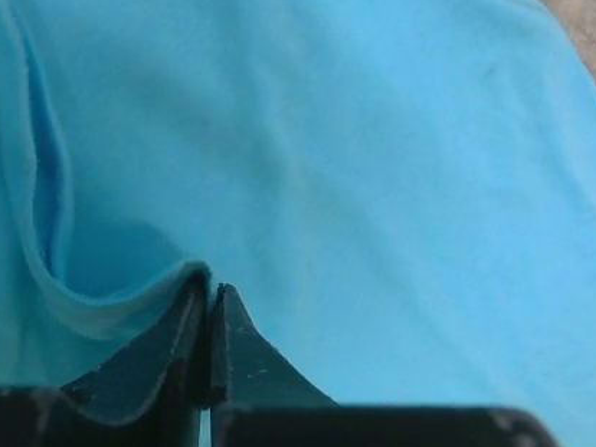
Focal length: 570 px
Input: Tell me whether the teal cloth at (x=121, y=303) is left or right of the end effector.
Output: Left
